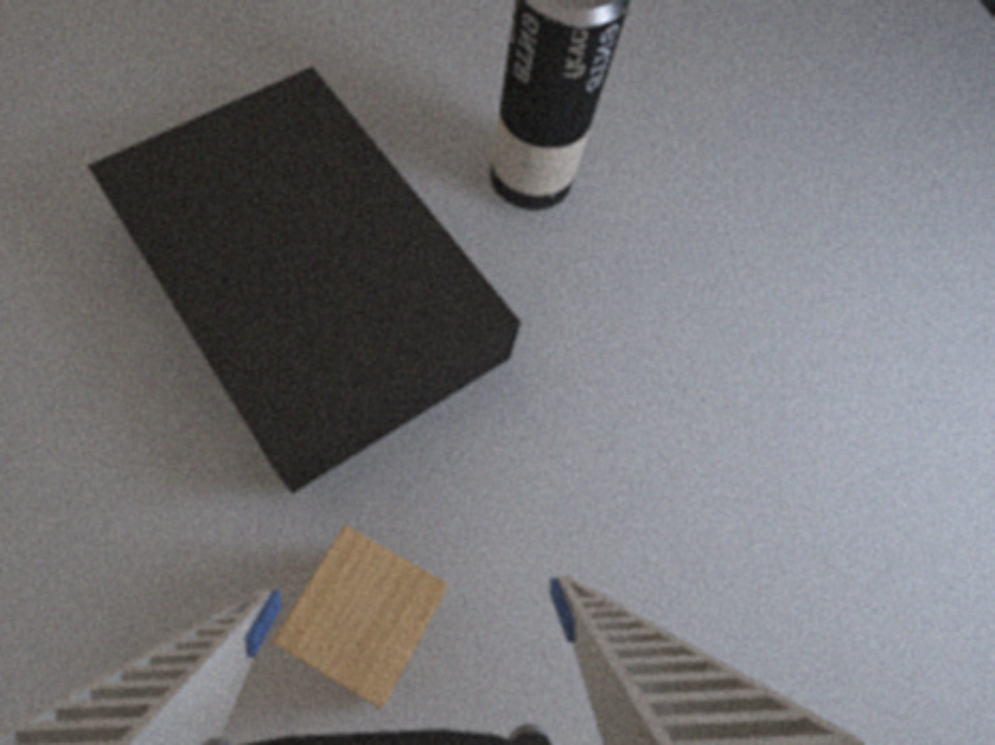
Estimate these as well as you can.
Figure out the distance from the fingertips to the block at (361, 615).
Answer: 114 mm.
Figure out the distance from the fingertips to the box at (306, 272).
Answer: 223 mm.
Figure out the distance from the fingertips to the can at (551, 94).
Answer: 268 mm.
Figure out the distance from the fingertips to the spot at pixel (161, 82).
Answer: 429 mm.
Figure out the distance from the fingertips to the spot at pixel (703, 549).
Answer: 230 mm.
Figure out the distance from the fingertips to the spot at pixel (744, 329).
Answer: 308 mm.
